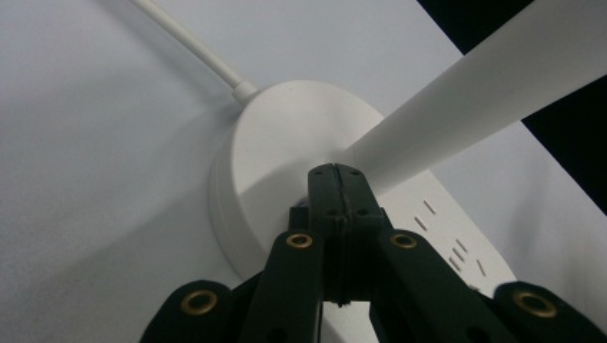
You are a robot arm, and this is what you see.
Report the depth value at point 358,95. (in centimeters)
21.1 cm
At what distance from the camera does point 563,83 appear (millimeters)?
67 mm
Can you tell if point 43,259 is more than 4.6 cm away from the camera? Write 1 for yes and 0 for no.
1
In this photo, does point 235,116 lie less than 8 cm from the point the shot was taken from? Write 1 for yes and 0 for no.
0
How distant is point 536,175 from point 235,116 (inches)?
11.8 in
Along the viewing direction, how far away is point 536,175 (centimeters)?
30.0 cm
